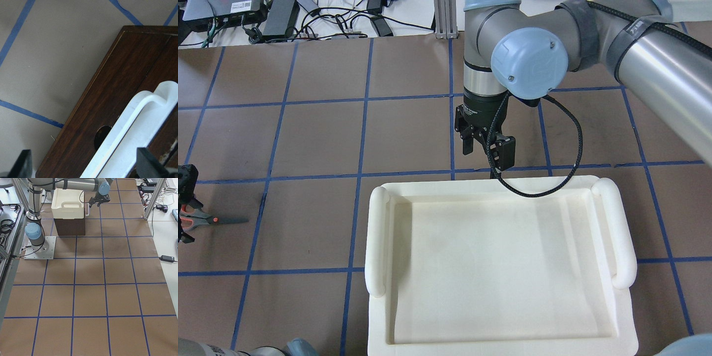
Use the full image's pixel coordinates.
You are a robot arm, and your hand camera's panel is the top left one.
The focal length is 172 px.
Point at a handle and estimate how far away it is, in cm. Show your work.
Pixel: (128, 137)
Endpoints: (116, 122), (148, 144)
Size in the image = sqrt((148 - 116)^2 + (144 - 122)^2) = 39 px
Physical size ≈ 4.1 cm
Distance from the camera = focal length * physical size / size in the image = 172 * 4.1 / 39 = 18.1 cm
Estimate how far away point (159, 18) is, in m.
0.333
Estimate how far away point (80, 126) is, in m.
0.298
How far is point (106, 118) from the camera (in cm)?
25.0
